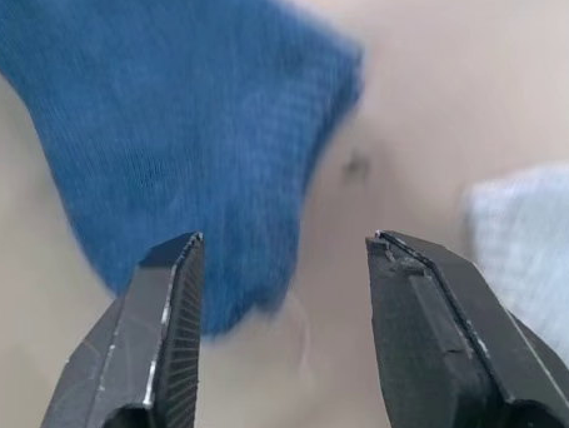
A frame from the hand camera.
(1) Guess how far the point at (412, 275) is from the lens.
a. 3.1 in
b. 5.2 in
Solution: a
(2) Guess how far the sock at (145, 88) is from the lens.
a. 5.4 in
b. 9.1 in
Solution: a
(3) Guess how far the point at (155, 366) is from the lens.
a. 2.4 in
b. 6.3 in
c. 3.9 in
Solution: a
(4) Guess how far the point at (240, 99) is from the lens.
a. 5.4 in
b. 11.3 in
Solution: a
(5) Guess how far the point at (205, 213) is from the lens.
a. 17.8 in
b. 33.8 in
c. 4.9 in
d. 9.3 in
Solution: c
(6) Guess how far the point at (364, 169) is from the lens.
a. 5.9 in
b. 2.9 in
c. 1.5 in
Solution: a
